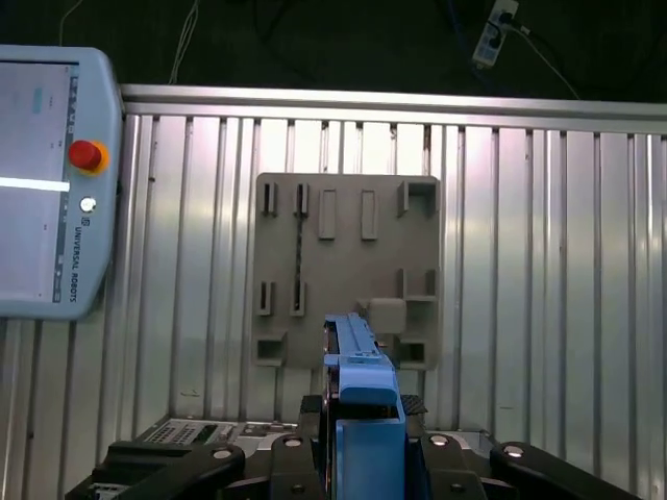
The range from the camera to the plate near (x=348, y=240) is 0.46 metres.
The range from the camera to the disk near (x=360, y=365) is 0.14 metres.
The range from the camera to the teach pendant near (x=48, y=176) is 0.44 metres.
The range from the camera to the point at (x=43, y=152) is 0.44 metres.
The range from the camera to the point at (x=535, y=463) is 0.10 metres.
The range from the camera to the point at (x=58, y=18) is 1.39 metres.
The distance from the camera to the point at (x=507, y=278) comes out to 0.47 metres.
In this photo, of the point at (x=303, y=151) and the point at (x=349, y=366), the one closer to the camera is the point at (x=349, y=366).
